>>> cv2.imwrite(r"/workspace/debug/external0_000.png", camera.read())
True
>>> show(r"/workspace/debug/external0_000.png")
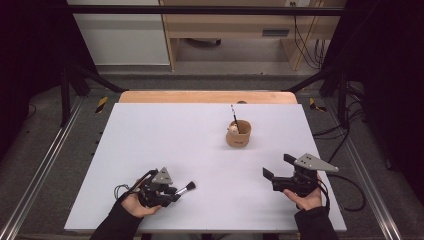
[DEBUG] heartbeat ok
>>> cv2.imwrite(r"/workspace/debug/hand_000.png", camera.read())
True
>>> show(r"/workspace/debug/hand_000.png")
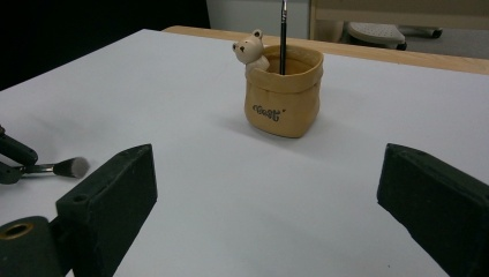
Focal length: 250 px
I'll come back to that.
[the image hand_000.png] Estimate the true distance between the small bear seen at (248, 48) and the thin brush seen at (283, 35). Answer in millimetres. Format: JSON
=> {"result_mm": 60}
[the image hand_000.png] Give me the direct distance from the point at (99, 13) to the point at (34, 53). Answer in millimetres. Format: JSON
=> {"result_mm": 355}
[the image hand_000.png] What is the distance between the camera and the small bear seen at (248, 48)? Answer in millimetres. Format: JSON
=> {"result_mm": 231}
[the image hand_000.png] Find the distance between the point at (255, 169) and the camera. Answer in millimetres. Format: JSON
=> {"result_mm": 248}
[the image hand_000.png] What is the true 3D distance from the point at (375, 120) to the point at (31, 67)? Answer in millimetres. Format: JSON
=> {"result_mm": 1355}
